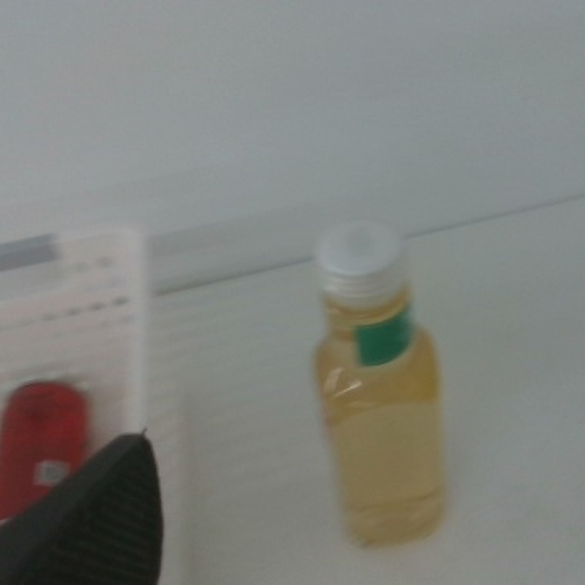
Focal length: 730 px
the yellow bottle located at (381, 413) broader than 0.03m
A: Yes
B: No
A

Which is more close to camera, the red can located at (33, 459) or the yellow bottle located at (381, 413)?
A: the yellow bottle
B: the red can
A

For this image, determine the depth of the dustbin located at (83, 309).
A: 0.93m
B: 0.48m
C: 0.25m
B

